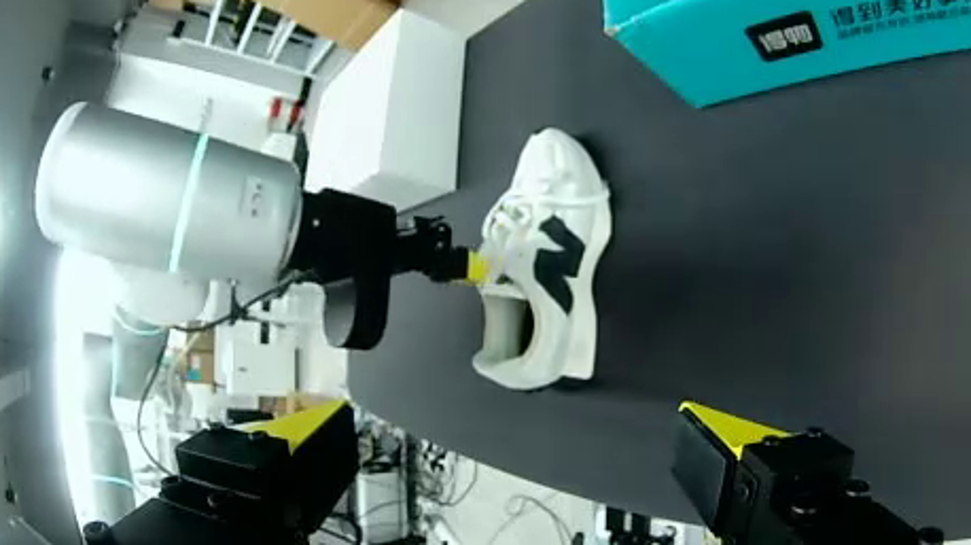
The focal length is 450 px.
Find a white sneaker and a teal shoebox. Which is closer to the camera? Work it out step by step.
White sneaker: pixel (545, 234), depth ≈ 45.4 cm
Teal shoebox: pixel (815, 1), depth ≈ 22.9 cm
Compare the depths: 22.9 < 45.4
Closer: teal shoebox
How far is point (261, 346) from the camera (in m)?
3.28
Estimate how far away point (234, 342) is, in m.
3.11
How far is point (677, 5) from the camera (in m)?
0.27
